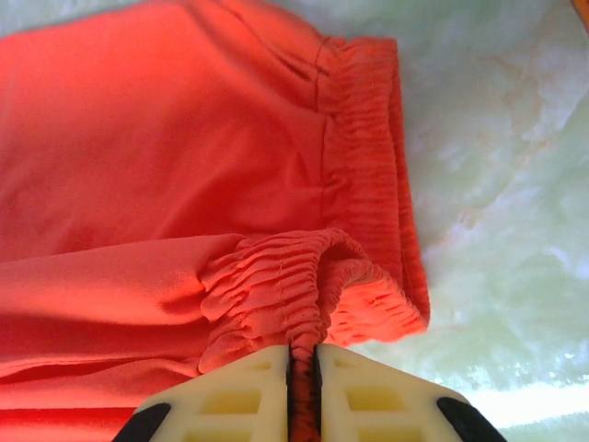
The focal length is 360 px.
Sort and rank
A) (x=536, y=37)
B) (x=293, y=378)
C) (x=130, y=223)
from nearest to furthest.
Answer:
(x=293, y=378) < (x=536, y=37) < (x=130, y=223)

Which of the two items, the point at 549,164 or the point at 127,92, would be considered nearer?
the point at 549,164

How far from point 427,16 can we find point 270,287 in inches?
6.74

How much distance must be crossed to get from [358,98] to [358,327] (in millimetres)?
125

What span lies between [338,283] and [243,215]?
4.70 inches

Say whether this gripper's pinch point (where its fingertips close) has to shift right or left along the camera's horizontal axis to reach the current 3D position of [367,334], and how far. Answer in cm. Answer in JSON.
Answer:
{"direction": "right", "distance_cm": 3.7}

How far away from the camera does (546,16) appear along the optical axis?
0.556 feet

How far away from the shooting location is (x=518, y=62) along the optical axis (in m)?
0.175

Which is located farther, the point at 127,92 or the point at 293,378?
the point at 127,92

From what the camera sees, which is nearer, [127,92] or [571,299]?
[571,299]

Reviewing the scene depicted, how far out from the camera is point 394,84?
19.7cm

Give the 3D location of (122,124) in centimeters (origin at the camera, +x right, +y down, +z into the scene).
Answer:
(-13.5, -7.5, 27.6)

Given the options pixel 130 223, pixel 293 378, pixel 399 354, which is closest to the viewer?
pixel 293 378

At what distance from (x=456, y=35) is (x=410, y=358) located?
180 mm

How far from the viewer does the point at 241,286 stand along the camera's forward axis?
0.126 metres

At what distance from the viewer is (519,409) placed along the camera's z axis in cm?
18.7

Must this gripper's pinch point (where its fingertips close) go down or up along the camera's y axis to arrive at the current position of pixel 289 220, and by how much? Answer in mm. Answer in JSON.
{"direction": "up", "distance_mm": 37}

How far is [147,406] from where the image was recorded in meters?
0.063

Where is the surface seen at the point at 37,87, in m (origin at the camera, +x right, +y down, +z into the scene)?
(-0.233, -0.120, 0.317)

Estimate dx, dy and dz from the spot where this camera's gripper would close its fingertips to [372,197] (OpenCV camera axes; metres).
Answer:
(0.039, -0.050, 0.102)

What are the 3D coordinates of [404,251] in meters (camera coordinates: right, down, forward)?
(0.058, 0.016, 0.193)

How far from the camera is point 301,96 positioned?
0.215 meters

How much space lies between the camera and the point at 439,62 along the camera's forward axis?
0.191 meters

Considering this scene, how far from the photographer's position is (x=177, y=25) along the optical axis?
0.248 m

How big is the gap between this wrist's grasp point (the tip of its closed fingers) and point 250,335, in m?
0.029

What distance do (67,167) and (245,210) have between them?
18.3cm

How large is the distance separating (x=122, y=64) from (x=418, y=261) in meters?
0.259
